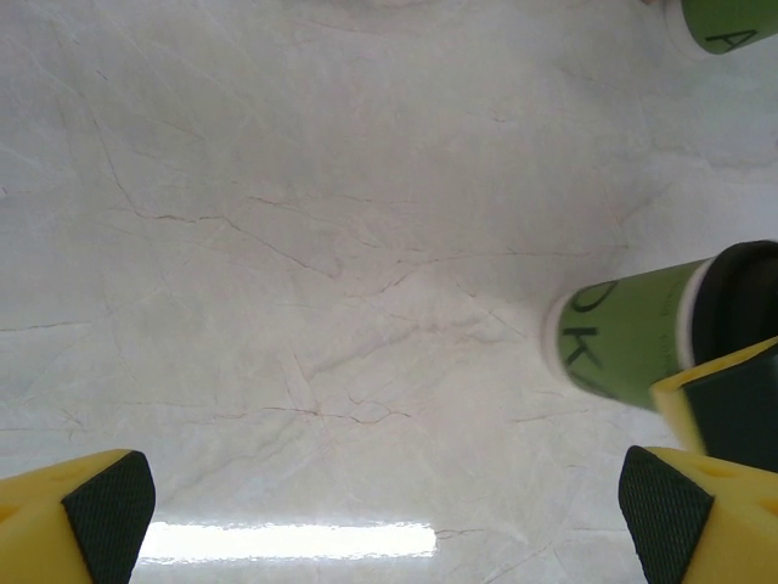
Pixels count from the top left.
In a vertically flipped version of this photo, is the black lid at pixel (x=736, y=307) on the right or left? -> right
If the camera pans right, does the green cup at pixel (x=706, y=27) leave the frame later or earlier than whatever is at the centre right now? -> later
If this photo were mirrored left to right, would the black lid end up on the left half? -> yes
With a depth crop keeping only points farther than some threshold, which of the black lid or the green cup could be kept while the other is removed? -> the green cup
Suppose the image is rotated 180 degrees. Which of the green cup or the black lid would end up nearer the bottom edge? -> the green cup
